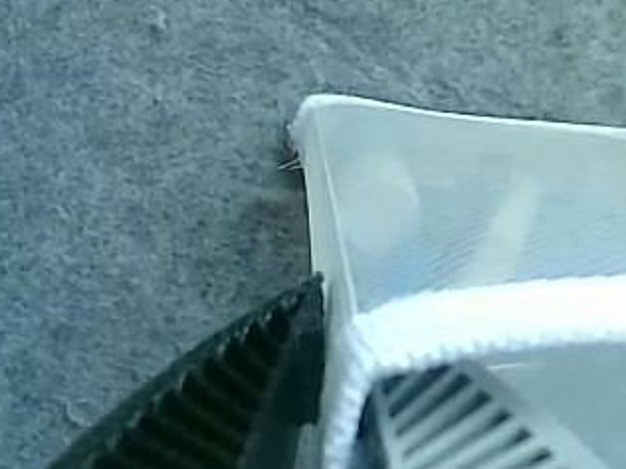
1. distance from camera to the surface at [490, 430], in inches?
4.0 inches
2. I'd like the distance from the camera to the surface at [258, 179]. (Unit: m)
0.302 metres
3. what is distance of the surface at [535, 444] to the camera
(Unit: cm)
9.8 centimetres
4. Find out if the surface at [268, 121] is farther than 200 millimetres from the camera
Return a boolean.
True
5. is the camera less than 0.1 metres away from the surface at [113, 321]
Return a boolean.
False
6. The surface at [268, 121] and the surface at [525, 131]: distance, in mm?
87 millimetres
